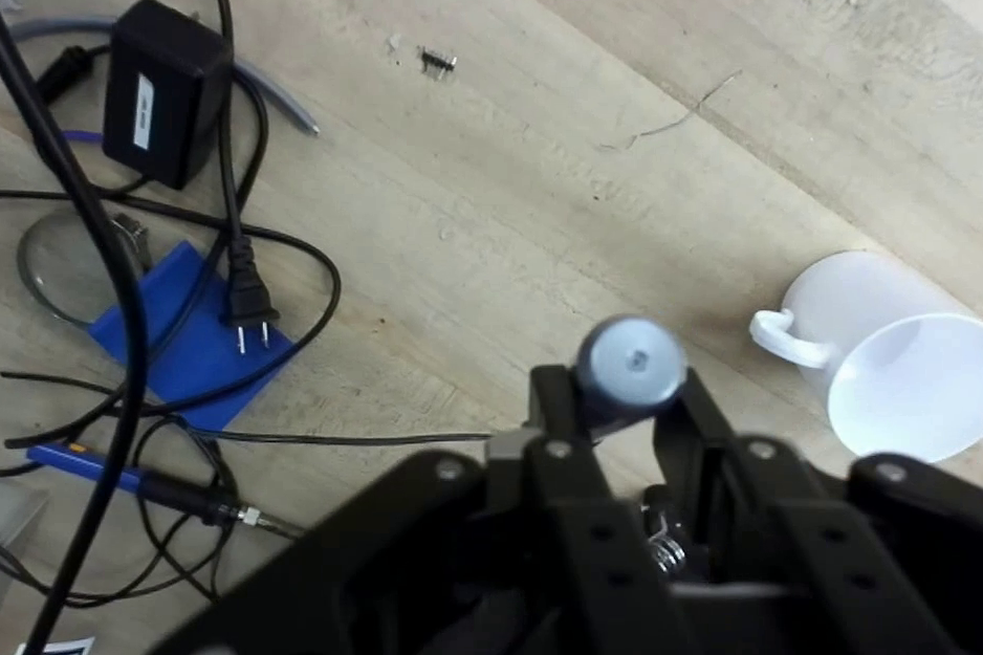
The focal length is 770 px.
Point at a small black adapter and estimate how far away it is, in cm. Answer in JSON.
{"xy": [168, 85], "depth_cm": 30.6}
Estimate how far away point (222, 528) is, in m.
0.466
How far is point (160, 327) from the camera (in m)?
0.377
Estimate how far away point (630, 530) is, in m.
0.098
